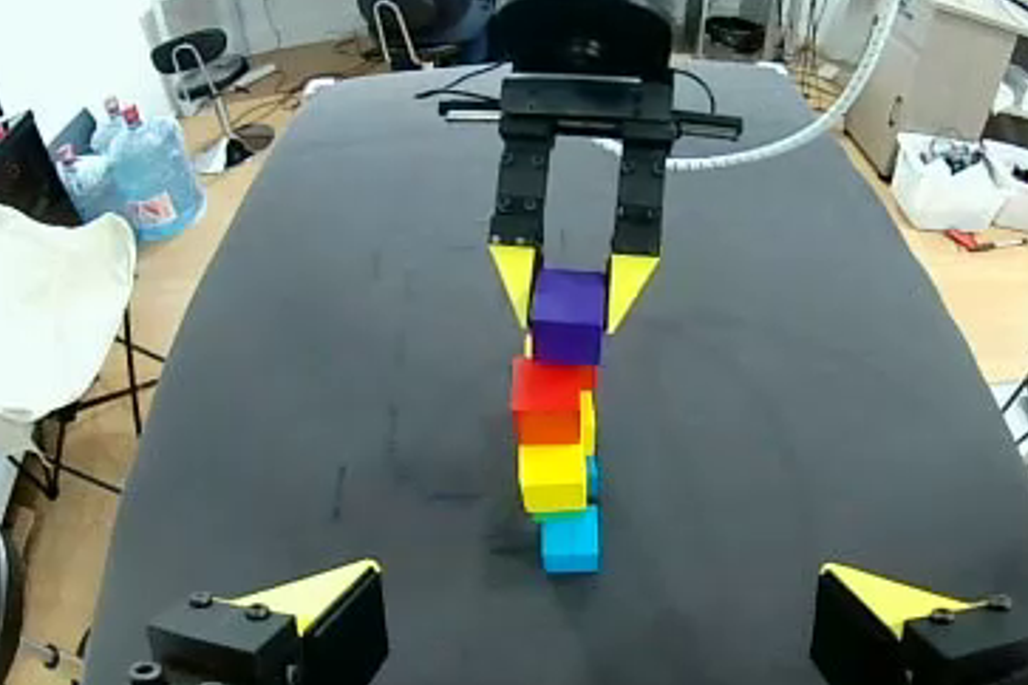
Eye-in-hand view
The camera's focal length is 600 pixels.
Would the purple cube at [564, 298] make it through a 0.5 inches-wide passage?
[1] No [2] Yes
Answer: [1]
